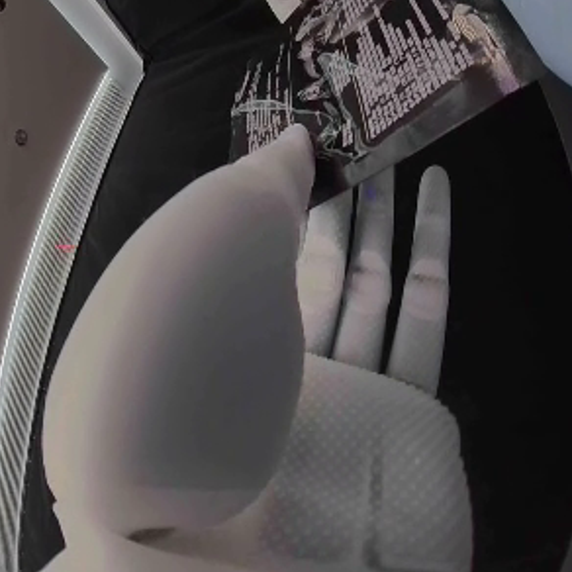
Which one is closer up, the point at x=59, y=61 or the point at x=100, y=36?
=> the point at x=59, y=61
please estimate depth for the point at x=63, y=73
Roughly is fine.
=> 778 millimeters
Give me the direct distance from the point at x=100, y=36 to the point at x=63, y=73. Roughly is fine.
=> 290 millimeters
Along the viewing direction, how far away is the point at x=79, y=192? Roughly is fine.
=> 982 millimeters
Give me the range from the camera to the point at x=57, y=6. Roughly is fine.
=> 630 millimeters
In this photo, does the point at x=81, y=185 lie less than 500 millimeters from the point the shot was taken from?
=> no
